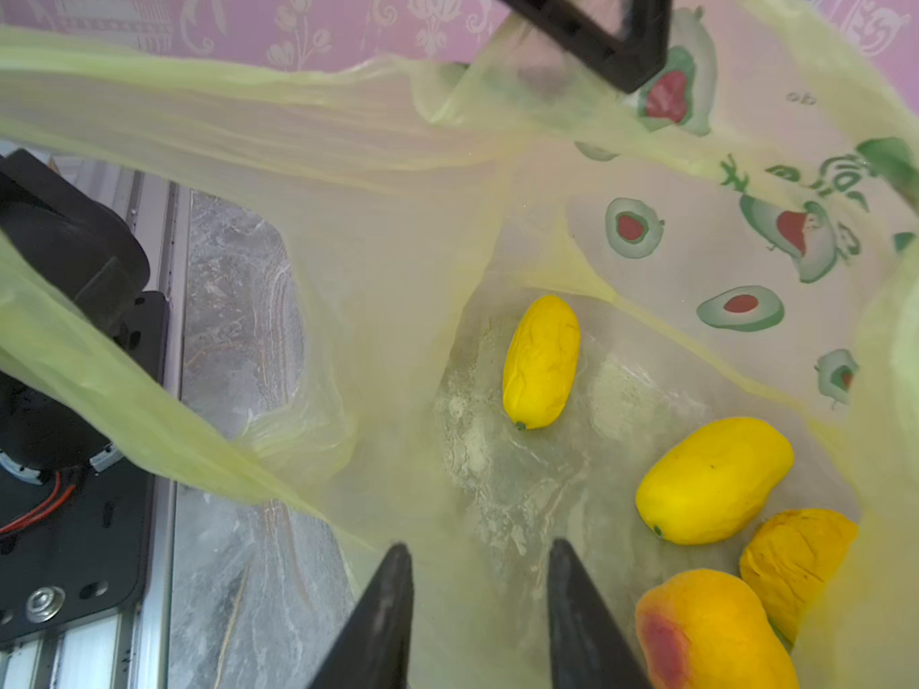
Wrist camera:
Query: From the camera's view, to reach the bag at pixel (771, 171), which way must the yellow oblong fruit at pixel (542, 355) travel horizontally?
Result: right
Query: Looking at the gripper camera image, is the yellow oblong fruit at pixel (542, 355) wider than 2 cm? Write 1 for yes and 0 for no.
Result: 1
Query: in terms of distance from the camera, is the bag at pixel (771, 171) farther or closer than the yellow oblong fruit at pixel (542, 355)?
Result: closer
